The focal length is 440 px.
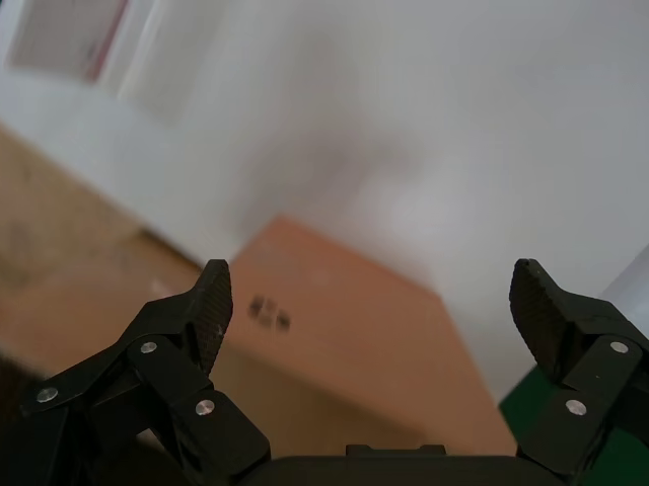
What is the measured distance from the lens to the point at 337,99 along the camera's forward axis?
395mm

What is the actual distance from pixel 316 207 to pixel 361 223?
46 millimetres

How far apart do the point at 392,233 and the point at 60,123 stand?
31.9 cm

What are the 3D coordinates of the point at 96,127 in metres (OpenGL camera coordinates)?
(-0.203, 0.104, -0.399)

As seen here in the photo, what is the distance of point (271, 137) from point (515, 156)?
0.229 metres

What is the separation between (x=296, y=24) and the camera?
0.378 meters

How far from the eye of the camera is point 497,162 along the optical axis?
16.26 inches

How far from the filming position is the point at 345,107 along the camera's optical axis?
0.397 metres

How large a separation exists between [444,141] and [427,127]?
2.1 cm

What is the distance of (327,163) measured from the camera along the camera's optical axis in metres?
0.411

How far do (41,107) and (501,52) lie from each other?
40.9 centimetres

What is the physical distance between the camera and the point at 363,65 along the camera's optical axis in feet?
1.271

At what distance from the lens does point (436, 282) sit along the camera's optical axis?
17.50 inches

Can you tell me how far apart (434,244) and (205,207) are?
22.5cm

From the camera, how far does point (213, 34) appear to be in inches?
14.95

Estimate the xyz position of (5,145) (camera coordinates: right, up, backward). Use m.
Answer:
(-0.313, 0.096, -0.439)

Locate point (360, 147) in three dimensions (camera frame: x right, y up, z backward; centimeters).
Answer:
(3.4, 8.8, -40.7)

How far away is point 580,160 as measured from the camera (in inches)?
16.26
